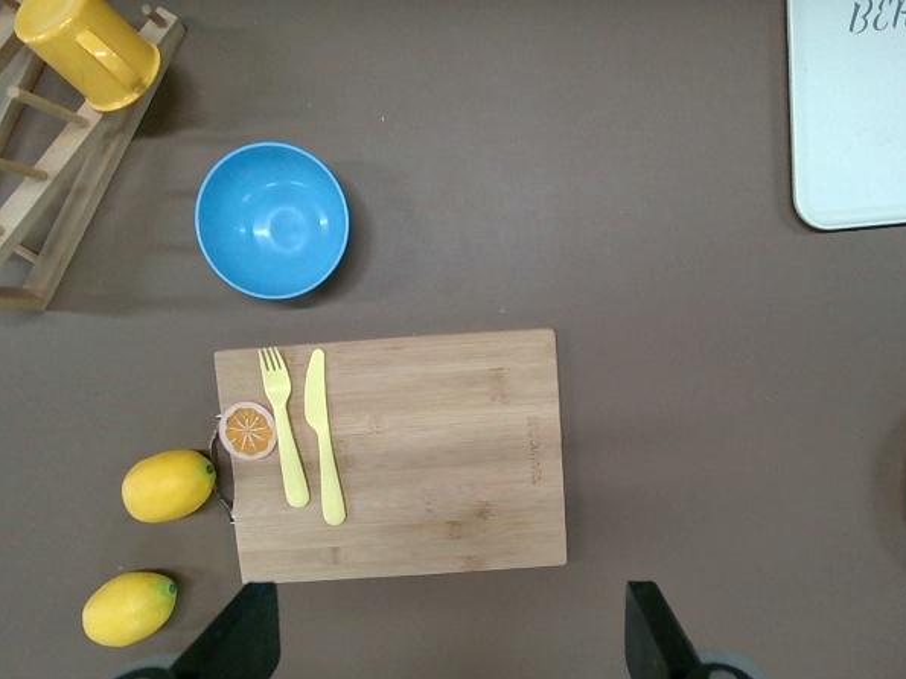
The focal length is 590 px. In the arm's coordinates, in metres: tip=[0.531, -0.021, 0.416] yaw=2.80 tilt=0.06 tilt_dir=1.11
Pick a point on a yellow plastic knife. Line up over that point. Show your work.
Yellow plastic knife: pixel (314, 395)
Where the gripper would land: (483, 376)
Error right in the picture ≈ -0.162 m
Error up in the picture ≈ -0.015 m
Picture right, in the arm's axes = (cos(yaw), sin(yaw)) = (cos(2.80), sin(2.80)) = (-0.942, 0.335)
Picture up, in the arm's axes = (-sin(yaw), cos(yaw)) = (-0.335, -0.942)
Move = error right × picture right + error up × picture up = -0.162 × (-0.942, 0.335) + (-0.015) × (-0.335, -0.942) = (0.158, -0.040) m
Target = tip + move = (0.531, -0.021) + (0.158, -0.040) = (0.689, -0.061) m
Length of the move = √(0.158² + (-0.040)²) = 0.163 m
Lined up before moving (within 0.02 m)? 0.163 ≥ 0.02, so no
